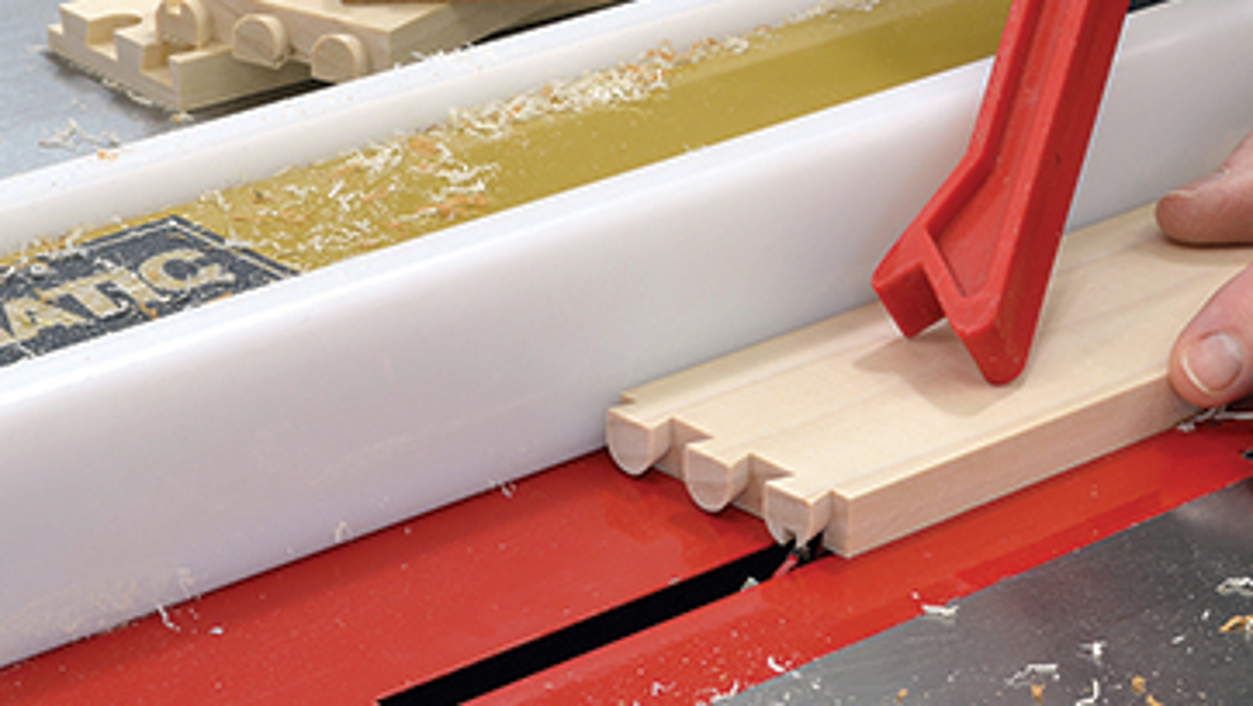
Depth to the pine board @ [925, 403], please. 61.0 cm
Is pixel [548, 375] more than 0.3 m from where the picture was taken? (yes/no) Yes
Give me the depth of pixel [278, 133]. 63.3 cm
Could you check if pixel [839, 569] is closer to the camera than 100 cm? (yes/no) Yes
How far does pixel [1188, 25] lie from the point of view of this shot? 68.4 cm
